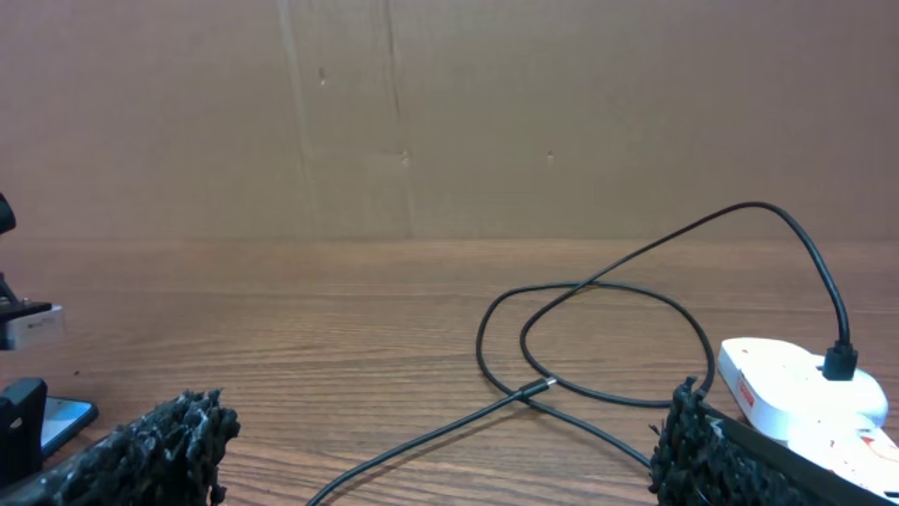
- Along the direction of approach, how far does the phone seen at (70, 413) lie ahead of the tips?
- 205 millimeters.
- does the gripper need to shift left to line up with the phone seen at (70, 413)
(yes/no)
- Yes.
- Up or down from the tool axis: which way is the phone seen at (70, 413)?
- Down.
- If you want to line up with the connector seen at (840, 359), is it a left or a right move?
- Right.
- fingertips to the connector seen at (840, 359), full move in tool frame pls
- Right by 229 millimeters, down by 95 millimeters, forward by 143 millimeters.
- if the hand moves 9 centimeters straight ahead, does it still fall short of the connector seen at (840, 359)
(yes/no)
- Yes.
